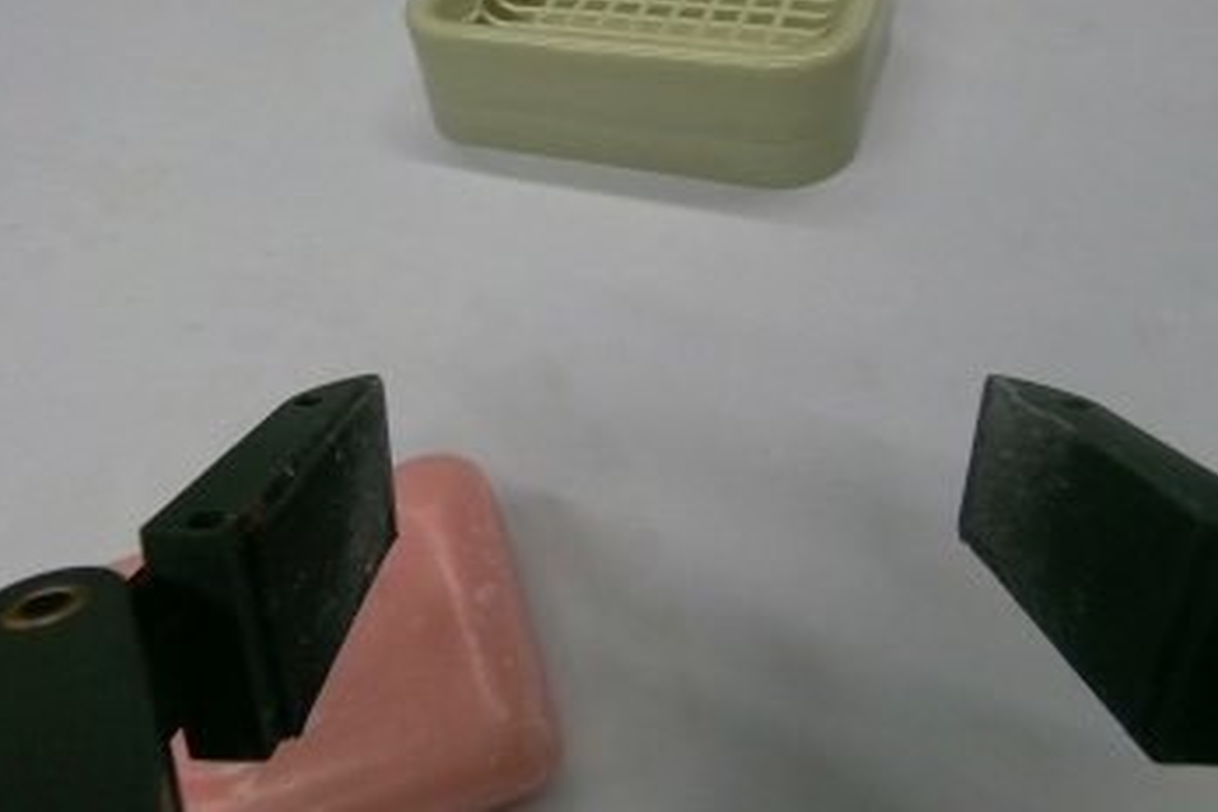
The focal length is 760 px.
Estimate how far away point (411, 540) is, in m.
0.12
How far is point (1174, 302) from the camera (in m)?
0.16
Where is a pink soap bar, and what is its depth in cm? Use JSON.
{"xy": [432, 733], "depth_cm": 10.4}
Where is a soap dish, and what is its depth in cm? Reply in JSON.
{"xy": [673, 71], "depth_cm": 17.5}
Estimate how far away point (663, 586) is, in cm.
13.6
